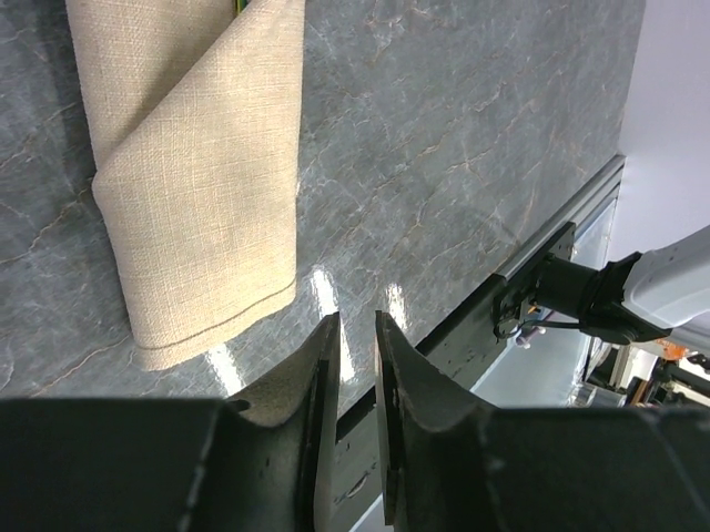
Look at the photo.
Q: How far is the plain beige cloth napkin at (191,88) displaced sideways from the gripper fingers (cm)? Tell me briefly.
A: Just about 5.6 cm left.
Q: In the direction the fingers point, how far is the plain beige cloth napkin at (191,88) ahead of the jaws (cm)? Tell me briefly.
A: Still 5.9 cm.
